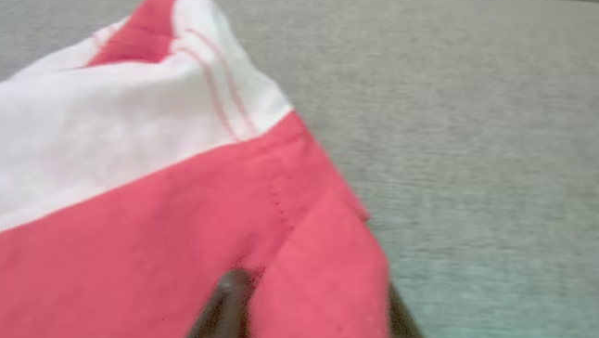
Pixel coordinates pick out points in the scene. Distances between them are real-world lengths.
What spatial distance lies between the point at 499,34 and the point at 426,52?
0.029 m

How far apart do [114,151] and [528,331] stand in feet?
0.359

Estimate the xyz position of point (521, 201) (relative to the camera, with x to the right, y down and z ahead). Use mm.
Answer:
(56, 8, 116)

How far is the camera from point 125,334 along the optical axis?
0.302ft

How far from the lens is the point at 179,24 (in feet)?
0.459

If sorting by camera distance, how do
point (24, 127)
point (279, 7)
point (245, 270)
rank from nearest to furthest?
point (245, 270) < point (24, 127) < point (279, 7)

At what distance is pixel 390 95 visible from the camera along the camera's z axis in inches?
5.54

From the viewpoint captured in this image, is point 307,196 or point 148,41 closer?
point 307,196

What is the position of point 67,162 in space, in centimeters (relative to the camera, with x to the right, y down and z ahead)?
(-6.0, -0.2, 12.0)

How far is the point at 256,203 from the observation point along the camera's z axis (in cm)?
11.5

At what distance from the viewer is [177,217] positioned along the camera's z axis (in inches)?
4.42

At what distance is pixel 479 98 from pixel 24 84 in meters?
0.129

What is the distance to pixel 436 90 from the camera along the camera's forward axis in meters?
0.142

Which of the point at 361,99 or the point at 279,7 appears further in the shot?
the point at 279,7

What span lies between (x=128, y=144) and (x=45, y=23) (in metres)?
0.074

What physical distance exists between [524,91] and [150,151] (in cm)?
11.1

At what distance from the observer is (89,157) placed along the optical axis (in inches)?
4.76

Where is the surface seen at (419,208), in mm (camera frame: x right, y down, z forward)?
(30, 10, 115)

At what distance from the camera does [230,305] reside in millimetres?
88

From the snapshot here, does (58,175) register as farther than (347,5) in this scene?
No

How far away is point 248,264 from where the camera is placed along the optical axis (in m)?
0.103

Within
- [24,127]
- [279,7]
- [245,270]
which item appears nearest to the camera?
[245,270]

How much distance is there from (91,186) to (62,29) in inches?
2.91
